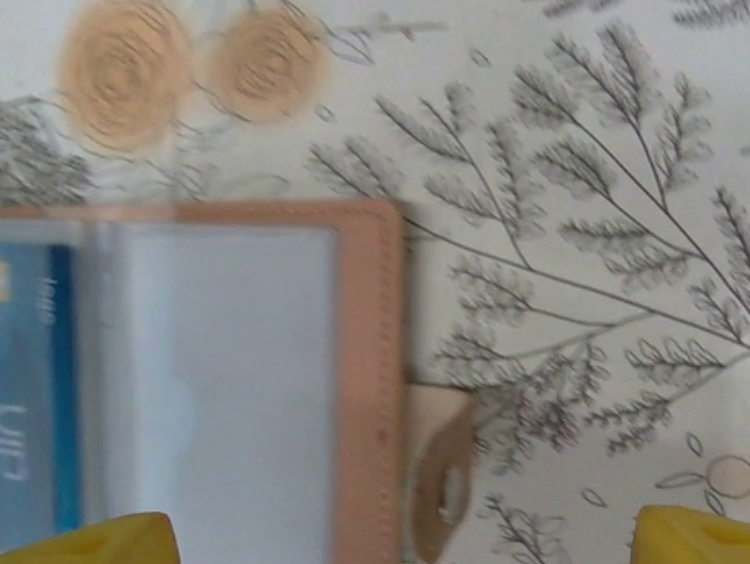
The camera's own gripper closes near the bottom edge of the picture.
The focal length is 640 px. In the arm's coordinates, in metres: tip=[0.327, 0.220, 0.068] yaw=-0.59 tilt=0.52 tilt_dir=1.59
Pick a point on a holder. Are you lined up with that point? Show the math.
Holder: pixel (370, 432)
Where the gripper would land: (473, 454)
Gap right in the image ~ -0.022 m
Gap up in the image ~ 0.006 m
Image right, in the arm's axes = (cos(yaw), sin(yaw)) = (cos(-0.59), sin(-0.59)) = (0.831, -0.556)
Image up, in the arm's axes = (-sin(yaw), cos(yaw)) = (0.556, 0.831)
Move = gap right * image right + gap up * image up = -0.022 * (0.831, -0.556) + 0.006 * (0.556, 0.831) = (-0.015, 0.017) m
Target = tip + move = (0.327, 0.220) + (-0.015, 0.017) = (0.312, 0.237) m
Length of the move = sqrt((-0.015)**2 + 0.017**2) = 0.023 m
Lined up (within 0.02 m)? 0.023 >= 0.02, so no
